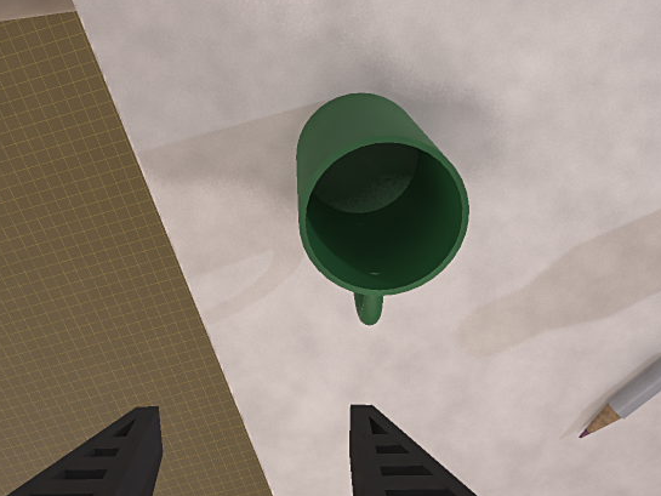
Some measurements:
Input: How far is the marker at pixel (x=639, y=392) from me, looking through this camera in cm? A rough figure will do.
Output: ~44 cm
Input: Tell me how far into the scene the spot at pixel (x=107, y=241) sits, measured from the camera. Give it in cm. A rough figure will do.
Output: ~120 cm
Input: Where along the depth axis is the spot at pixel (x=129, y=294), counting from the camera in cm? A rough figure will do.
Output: ~125 cm
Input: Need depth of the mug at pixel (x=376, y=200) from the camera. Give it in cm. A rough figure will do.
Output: ~38 cm
